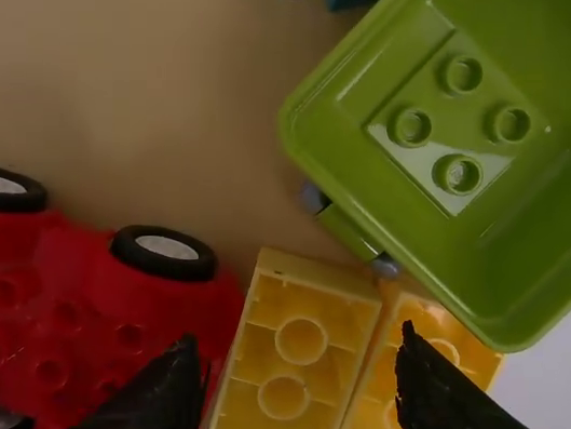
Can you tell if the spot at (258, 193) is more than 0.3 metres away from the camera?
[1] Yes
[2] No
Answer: 2
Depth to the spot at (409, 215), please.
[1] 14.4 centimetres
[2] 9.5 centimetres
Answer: 2
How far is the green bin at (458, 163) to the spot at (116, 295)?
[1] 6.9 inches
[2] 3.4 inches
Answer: 2
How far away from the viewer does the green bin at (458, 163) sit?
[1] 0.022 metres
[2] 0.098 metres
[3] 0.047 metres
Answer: 2
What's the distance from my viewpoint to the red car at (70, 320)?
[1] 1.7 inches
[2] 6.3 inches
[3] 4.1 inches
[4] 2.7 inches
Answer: 3
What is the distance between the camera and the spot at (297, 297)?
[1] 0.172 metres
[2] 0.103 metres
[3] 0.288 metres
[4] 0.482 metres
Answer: 2
